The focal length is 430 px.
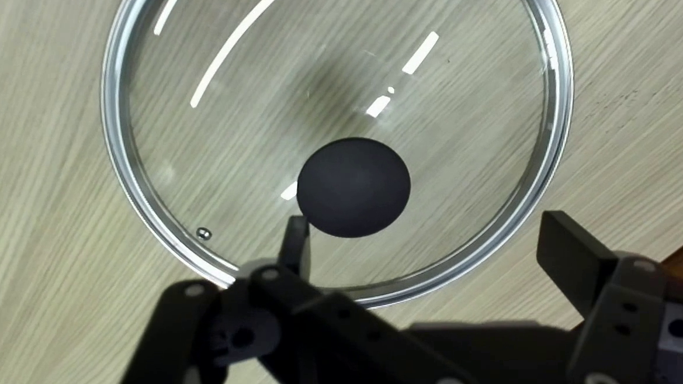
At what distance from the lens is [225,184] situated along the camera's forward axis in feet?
0.950

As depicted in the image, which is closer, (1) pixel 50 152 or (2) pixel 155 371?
(2) pixel 155 371

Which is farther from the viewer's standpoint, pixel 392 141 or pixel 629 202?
pixel 629 202

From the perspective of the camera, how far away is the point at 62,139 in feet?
0.869

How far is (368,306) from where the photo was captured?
1.143 feet

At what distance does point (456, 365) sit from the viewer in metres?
0.086

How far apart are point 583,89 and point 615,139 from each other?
5.0 centimetres

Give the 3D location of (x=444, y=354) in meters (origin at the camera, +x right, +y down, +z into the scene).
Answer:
(0.021, 0.034, 0.089)

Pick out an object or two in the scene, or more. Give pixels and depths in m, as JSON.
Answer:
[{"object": "knob", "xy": [353, 187], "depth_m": 0.212}]

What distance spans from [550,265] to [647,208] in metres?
0.239

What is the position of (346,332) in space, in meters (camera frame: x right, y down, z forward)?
(0.001, 0.029, 0.088)

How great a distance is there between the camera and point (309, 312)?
93 mm

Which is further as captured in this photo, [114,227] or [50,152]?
[114,227]

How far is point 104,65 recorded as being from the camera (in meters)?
0.231

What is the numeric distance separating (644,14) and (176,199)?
1.030 feet

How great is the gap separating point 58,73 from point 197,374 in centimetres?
22.8

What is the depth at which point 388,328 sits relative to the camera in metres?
0.090

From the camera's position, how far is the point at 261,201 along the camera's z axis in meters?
0.298
